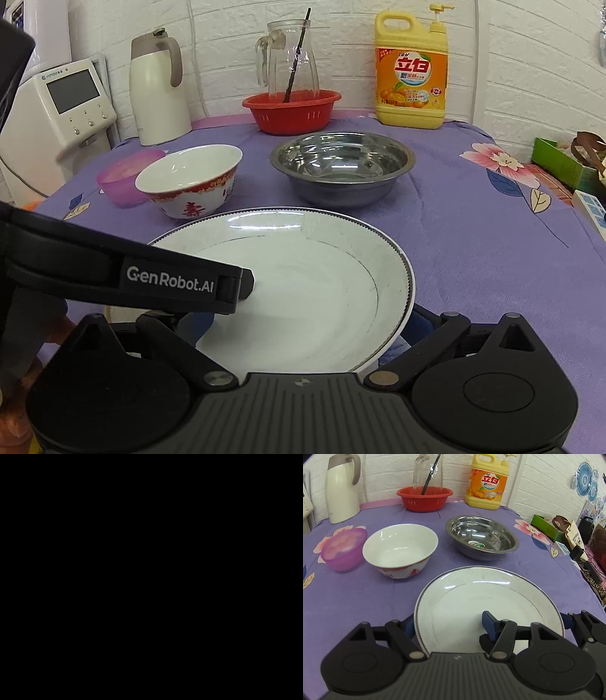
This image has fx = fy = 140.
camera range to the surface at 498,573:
20.2 centimeters
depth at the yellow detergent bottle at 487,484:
42.8 centimeters
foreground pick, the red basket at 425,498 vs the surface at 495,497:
The red basket at 425,498
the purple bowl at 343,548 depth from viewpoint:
21.1 centimeters
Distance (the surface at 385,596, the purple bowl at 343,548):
16.1 centimeters
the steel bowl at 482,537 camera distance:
29.2 centimeters
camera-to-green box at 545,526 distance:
66.2 centimeters
